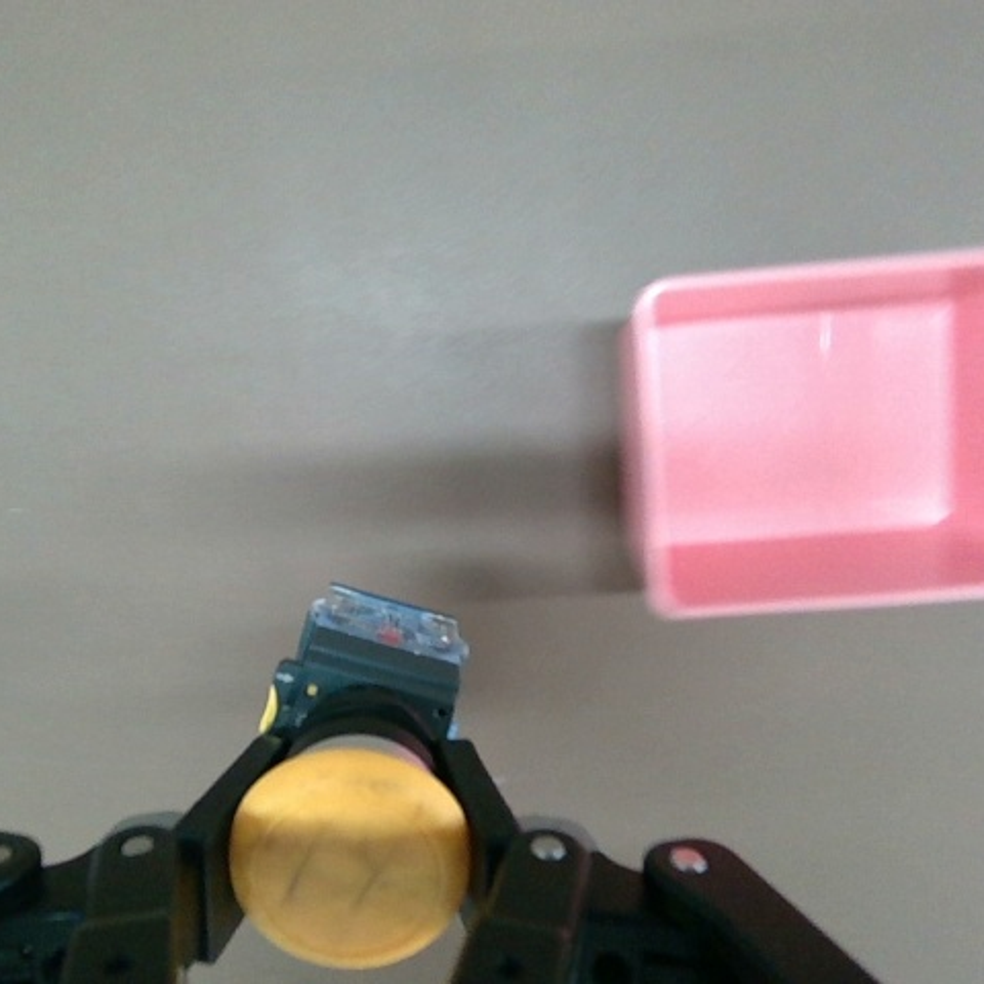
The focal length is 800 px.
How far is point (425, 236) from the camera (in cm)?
31.4
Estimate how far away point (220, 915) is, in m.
0.103
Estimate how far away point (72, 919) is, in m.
0.105
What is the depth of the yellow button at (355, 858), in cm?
12.4
